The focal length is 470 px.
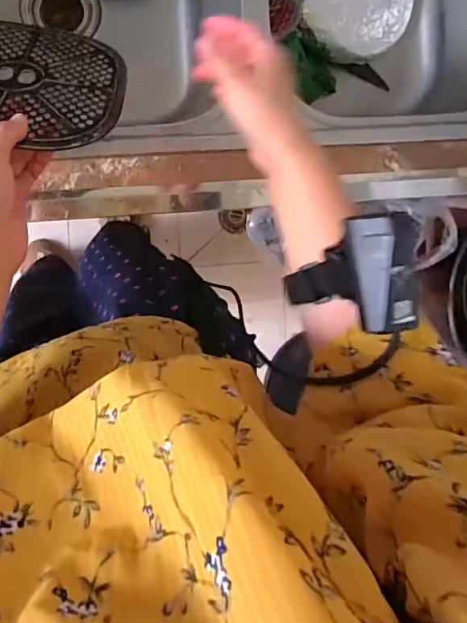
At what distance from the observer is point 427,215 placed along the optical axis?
75.1 centimetres

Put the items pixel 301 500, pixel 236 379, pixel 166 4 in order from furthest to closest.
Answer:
1. pixel 166 4
2. pixel 236 379
3. pixel 301 500

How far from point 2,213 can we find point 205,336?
0.240 m

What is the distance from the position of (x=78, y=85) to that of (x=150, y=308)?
233 mm

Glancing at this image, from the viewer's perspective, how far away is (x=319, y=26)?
0.595 m

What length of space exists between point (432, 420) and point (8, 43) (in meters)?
0.432

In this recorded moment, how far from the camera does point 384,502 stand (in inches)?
10.81

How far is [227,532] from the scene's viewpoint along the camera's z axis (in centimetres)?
20.7

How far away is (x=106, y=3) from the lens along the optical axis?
0.548 metres

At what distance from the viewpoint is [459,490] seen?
0.254 metres

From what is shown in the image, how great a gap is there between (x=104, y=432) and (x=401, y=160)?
1.484 ft

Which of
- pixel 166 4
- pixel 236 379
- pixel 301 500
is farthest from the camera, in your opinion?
pixel 166 4

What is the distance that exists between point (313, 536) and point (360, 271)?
0.481 ft

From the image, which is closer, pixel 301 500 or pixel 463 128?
pixel 301 500

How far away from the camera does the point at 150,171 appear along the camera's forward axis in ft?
1.517

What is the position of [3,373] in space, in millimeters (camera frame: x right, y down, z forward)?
(-198, 50, 398)

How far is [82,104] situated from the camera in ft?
1.121

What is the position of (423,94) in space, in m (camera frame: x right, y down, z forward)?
(0.263, -0.317, 0.682)

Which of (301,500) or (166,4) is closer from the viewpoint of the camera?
(301,500)

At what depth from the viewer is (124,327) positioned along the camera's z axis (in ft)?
1.422

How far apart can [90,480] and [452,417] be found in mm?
204

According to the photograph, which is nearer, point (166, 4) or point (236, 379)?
point (236, 379)

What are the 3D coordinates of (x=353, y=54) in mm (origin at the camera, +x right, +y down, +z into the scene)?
(165, -360, 633)
